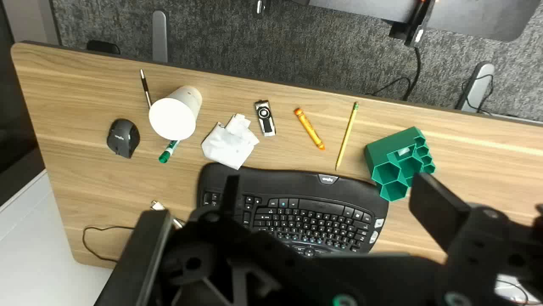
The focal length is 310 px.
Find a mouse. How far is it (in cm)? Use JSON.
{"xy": [123, 138], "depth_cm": 70.6}
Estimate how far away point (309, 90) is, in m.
0.650
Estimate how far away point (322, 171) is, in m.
0.749
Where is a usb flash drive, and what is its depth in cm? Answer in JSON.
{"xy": [266, 118], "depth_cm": 67.8}
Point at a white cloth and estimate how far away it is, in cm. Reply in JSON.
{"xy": [230, 142], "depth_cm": 71.6}
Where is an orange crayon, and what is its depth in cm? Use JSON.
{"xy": [309, 129], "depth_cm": 67.8}
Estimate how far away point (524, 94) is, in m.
1.276
